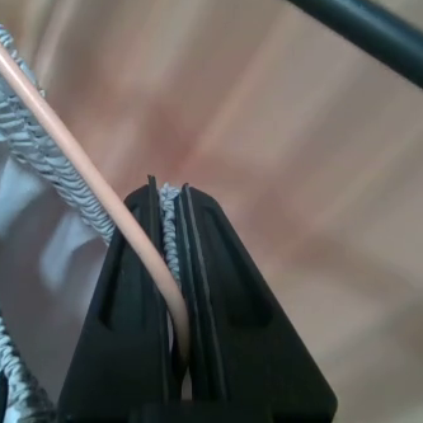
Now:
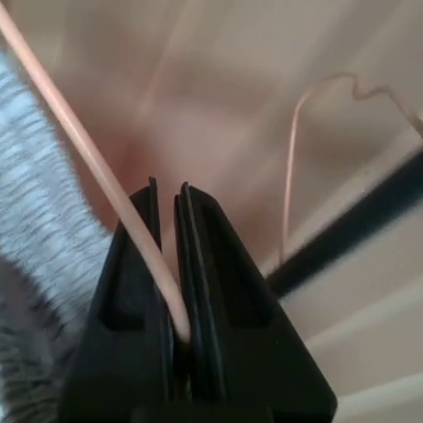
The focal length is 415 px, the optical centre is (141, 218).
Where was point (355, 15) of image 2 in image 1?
out of view
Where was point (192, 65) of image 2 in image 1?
[326, 233]
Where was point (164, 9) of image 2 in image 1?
[317, 187]
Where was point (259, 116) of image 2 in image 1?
[374, 290]
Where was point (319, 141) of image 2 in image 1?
out of view
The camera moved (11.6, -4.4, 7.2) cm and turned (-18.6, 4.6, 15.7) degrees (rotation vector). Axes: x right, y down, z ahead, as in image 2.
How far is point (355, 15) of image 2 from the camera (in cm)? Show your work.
Same point in image 1: out of view, so can't triangulate
Depth: about 38.4 cm
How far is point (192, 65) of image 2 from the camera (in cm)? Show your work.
Same point in image 1: (326, 233)
Lens distortion: small
Without the rotation = (326, 233) rotated by (18.6, -4.6, -15.7) degrees = (276, 49)
Disparity in x = 276 - 192 = 84 px
Pixels from centre = 276 - 141 = 135 px
Depth = (focal length * move right - pixels from centre * move ahead) / disparity = (415 * 11.6 - 135 * 7.2) / 84 = (4814 - 972) / 84 = 3842 / 84 = 45.7 cm
